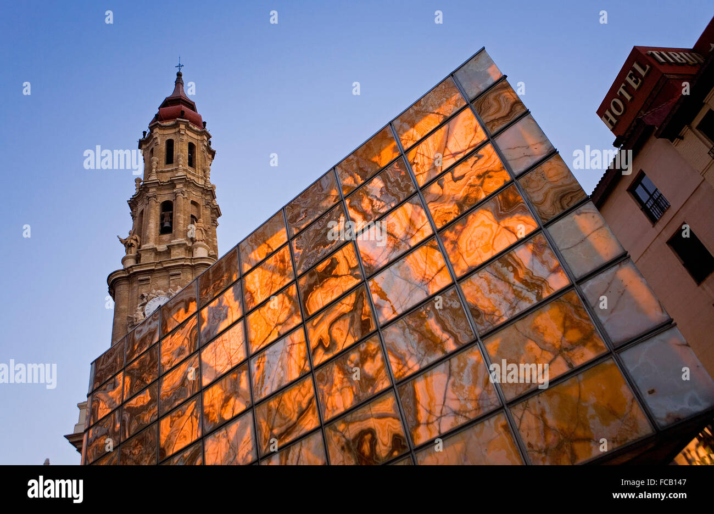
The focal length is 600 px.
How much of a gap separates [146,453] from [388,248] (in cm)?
1141

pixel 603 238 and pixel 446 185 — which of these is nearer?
pixel 603 238

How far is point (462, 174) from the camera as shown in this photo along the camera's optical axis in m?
16.0

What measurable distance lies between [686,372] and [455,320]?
5.07 m

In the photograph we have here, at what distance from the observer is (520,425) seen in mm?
12375

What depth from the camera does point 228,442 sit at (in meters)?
18.1

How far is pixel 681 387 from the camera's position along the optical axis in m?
10.8

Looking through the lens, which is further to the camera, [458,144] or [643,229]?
[643,229]

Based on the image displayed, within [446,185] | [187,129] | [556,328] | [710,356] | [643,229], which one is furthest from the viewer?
[187,129]

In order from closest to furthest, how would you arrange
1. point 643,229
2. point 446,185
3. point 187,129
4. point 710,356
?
point 446,185
point 710,356
point 643,229
point 187,129

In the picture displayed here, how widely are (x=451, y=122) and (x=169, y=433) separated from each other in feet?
44.9

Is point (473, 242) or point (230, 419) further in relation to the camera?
point (230, 419)

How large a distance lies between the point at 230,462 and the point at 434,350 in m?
7.56

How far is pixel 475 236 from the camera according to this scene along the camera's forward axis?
587 inches

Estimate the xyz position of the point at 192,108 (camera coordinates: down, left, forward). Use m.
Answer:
(-19.56, 21.61, 78.81)

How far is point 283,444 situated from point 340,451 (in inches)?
89.0

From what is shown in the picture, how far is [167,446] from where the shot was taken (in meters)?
20.1

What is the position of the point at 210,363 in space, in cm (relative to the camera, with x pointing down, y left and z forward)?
(360, 494, 2017)

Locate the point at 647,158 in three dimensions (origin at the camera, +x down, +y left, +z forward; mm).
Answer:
(-5296, -15666, 32312)

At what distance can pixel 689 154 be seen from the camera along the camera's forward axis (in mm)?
28734

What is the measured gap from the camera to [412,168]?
17391mm

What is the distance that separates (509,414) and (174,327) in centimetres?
1439

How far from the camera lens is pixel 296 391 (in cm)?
1697
